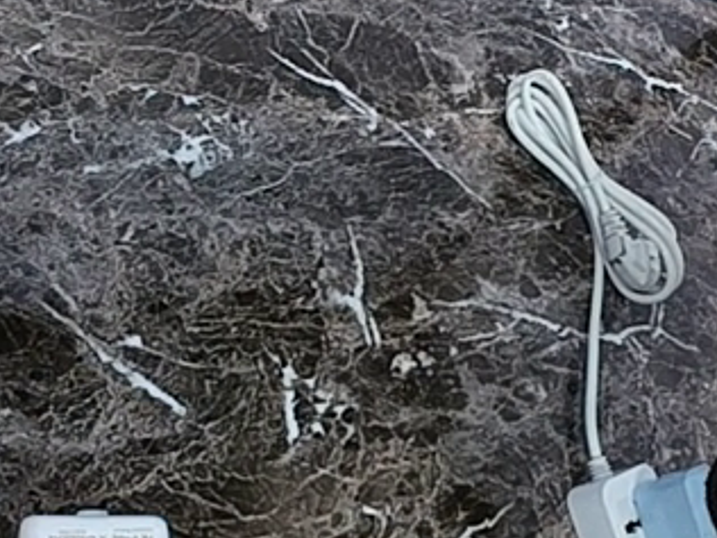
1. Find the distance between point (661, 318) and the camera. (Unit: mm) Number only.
528
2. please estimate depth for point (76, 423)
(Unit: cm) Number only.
32.6
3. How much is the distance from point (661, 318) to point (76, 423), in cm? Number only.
39.9
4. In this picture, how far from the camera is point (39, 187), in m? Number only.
0.363
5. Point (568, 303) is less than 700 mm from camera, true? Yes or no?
yes
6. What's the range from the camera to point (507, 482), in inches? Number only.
16.3
